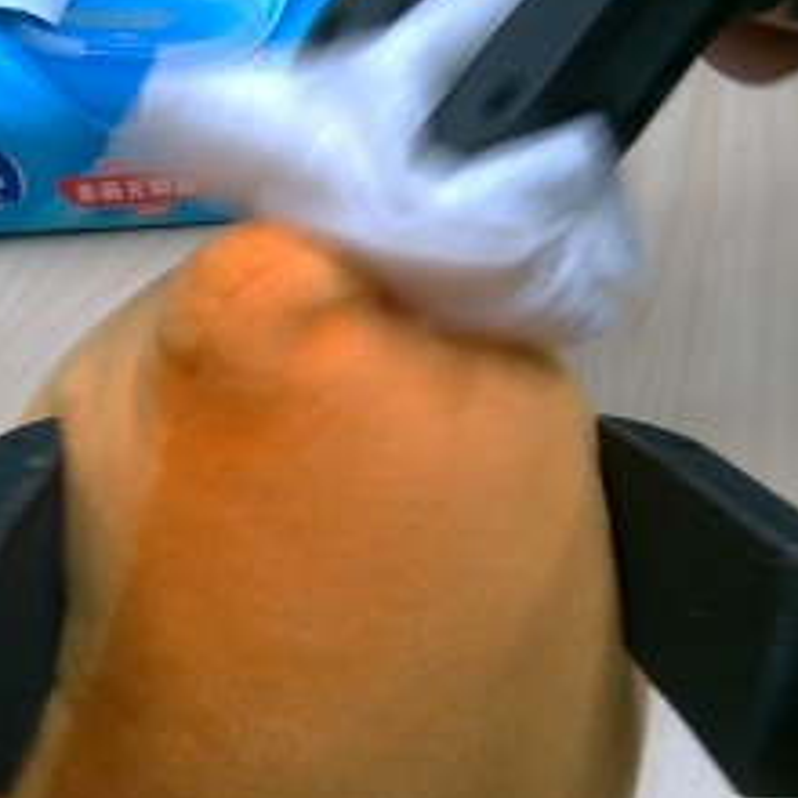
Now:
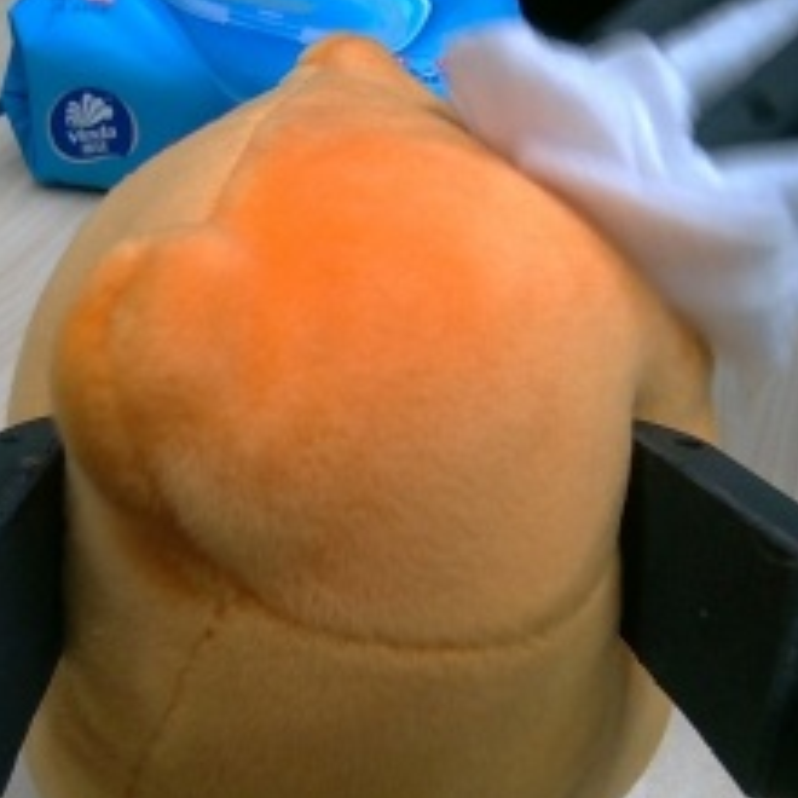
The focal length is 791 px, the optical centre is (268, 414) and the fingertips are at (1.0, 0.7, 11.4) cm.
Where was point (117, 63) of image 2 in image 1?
out of view
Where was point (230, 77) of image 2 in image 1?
[97, 111]
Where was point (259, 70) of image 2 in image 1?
[123, 97]
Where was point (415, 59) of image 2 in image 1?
[273, 52]
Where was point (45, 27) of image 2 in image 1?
out of view
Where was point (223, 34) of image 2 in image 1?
[83, 67]
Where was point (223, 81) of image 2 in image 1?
[91, 116]
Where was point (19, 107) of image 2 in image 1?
out of view
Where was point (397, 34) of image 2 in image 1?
[255, 28]
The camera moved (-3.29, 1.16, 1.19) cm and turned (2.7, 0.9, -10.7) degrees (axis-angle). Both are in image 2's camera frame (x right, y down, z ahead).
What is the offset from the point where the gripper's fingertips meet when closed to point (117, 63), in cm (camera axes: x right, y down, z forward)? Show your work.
In image 1: out of view, so can't triangulate
Estimated depth ≈ 28.2 cm
Right of the camera = (x - centre x) * depth / focal length = (117 - 268) * 28.2 / 791 = -5.4 cm
Down from the camera = (y - centre y) * depth / focal length = (63 - 414) * 28.2 / 791 = -12.5 cm
From the fingertips = (right, down, depth) - fingertips = (-5.4, -12.5, 28.2) - (1.0, 0.7, 11.4) = (-6.4, -13.2, 16.8) cm
Between the fingers? no
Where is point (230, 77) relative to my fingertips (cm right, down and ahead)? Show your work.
In image 1: (97, 111)
Lens distortion: small
Without the rotation = (97, 111) rotated by (-2.7, -0.9, 10.7) degrees = (142, 125)
Disparity in x = 142 - 230 = -88 px
Pixels from centre = 142 - 268 = -126 px
Depth = (focal length * move right - pixels from centre * move ahead) / disparity = (791 * (-3.29) - (-126) * 1.19) / (-88) = (-2602.39 - (-149.94)) / (-88) = -2452.45 / (-88) = 27.9 cm
Right of the camera = (x - centre x) * depth / focal length = (230 - 268) * 27.9 / 791 = -1.3 cm
Down from the camera = (y - centre y) * depth / focal length = (77 - 414) * 27.9 / 791 = -11.9 cm
From the fingertips = (right, down, depth) - fingertips = (-1.3, -11.9, 27.9) - (1.0, 0.7, 11.4) = (-2.3, -12.6, 16.5) cm
Between the fingers? no
